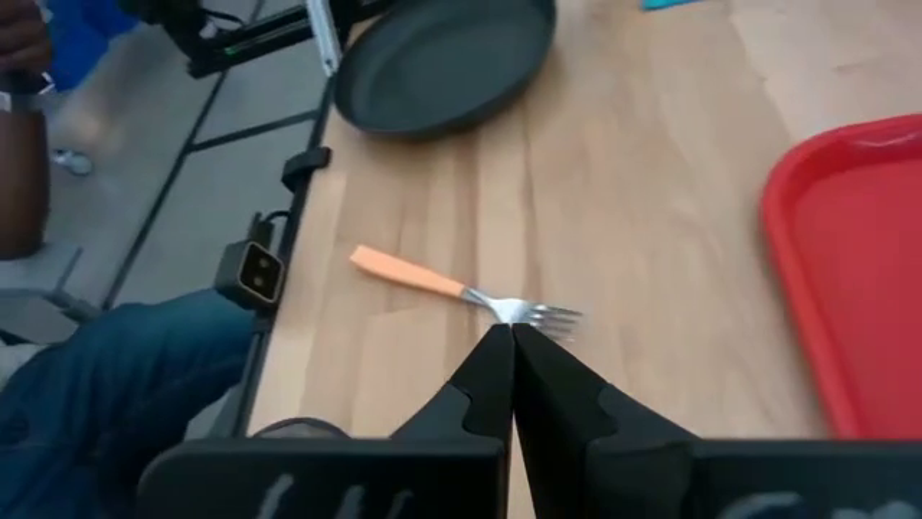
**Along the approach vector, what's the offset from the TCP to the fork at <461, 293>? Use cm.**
Roughly 21.0 cm.

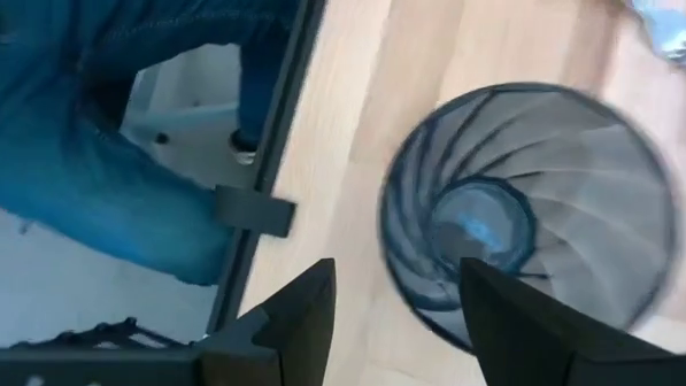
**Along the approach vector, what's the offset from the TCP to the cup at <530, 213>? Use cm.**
Roughly 11.0 cm.

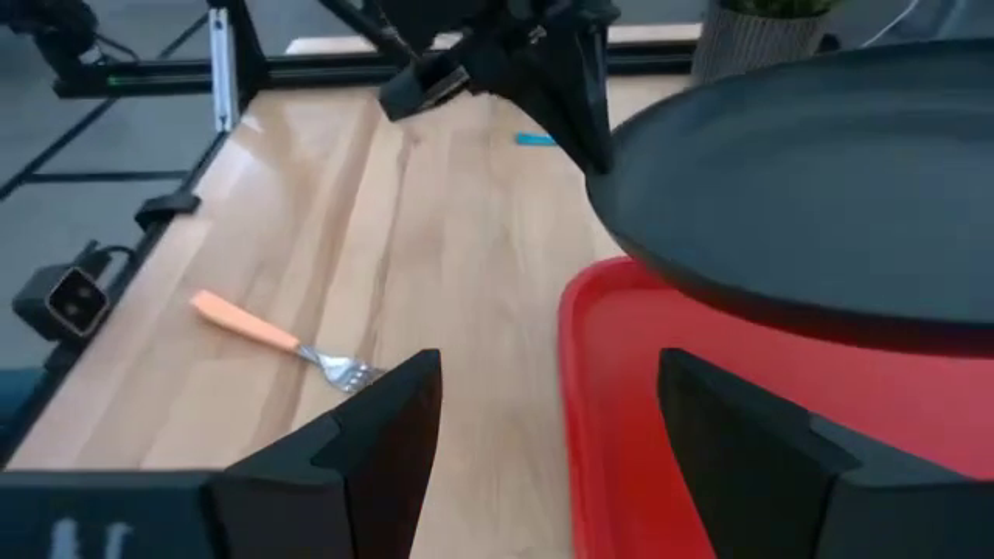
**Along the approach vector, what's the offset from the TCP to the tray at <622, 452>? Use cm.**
Roughly 15.8 cm.

